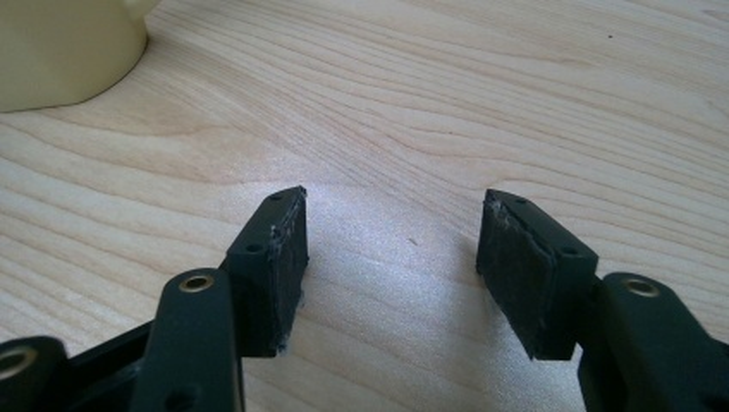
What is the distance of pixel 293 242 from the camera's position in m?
0.08

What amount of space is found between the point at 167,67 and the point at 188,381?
0.457 ft

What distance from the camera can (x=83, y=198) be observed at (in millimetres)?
119

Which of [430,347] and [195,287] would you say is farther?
[430,347]

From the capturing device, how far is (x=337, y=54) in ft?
0.50

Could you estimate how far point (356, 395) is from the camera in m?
0.09

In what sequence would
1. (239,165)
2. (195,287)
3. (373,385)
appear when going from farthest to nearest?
(239,165), (373,385), (195,287)

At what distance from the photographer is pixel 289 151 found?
0.13m

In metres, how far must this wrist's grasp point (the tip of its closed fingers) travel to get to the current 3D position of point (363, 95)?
0.06

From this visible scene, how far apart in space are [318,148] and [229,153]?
30 mm

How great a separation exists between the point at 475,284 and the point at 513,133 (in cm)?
5.9

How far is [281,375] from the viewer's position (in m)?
0.09

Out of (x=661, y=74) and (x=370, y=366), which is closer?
(x=370, y=366)

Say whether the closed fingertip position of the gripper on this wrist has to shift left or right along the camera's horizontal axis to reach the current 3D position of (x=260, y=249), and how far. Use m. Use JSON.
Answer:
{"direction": "left", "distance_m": 0.028}

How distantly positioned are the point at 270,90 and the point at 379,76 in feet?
0.14

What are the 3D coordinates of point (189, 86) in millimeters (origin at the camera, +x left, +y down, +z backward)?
(67, -46, -143)

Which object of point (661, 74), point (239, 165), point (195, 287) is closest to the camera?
point (195, 287)

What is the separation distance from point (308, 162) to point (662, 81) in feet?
0.47

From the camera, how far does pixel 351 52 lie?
153 mm

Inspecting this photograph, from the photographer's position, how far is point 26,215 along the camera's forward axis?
0.12m

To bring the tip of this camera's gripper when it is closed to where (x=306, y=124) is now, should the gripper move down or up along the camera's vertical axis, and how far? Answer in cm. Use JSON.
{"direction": "up", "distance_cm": 3.6}

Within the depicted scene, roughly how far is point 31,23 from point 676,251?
8.08 inches

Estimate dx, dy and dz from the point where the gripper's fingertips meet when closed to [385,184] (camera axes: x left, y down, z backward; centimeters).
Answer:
(0.2, -1.3, -1.0)

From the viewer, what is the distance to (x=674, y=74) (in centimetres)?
14.9

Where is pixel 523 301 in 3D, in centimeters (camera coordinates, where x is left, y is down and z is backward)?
(-3.2, 1.9, -7.5)

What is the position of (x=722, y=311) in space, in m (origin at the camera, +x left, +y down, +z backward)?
(-0.099, 0.029, -0.103)

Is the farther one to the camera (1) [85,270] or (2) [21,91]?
(2) [21,91]
